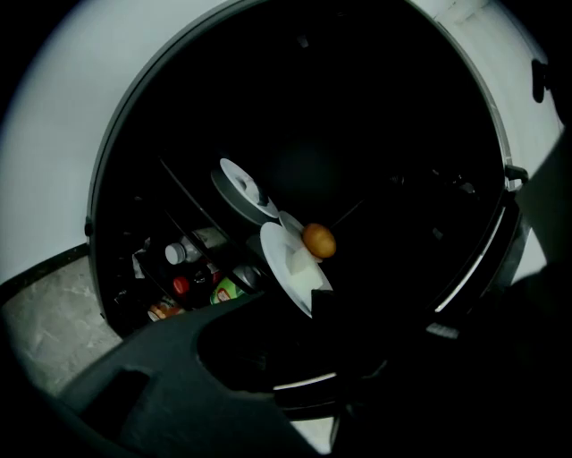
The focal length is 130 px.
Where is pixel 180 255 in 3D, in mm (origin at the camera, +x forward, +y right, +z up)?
(221, -210, -55)

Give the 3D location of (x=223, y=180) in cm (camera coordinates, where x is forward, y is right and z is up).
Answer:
(19.4, -10.1, 7.4)

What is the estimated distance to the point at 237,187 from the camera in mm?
182

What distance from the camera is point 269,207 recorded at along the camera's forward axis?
27.2cm

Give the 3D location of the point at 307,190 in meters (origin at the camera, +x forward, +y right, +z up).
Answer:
(0.373, 0.053, 0.106)

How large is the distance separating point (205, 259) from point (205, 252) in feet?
0.389

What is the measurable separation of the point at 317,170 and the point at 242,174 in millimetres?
206

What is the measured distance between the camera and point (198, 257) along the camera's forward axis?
0.262 metres

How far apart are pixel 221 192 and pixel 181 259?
16.6 centimetres

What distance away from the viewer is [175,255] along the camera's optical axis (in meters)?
0.212

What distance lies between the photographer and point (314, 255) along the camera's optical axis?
0.282 meters

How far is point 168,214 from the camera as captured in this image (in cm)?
14.3

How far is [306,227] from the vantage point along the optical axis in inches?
12.23

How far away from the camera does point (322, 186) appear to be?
36.8cm

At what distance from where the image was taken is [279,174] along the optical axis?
0.361 m
